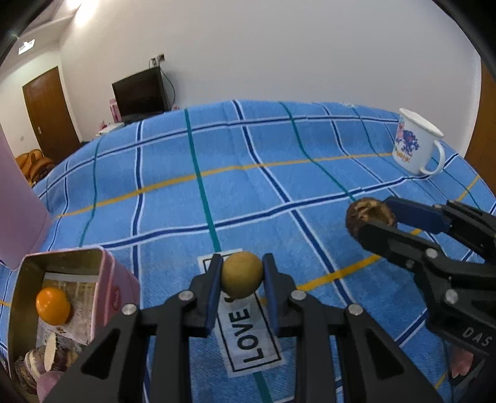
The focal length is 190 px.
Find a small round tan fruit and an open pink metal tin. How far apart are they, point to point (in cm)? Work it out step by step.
Small round tan fruit: pixel (242, 274), depth ≈ 10.0 cm
Open pink metal tin: pixel (119, 298), depth ≈ 9.9 cm
Difference in the image plane ≈ 8.6 cm
Depth difference = 10.0 - 9.9 = 0.1 cm
Straight-line distance = √(difference in the image plane² + depth difference²) = √(8.6² + 0.1²) = 8.6 cm
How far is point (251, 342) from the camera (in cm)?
10.2
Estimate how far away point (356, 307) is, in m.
0.063
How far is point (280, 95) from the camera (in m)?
1.076
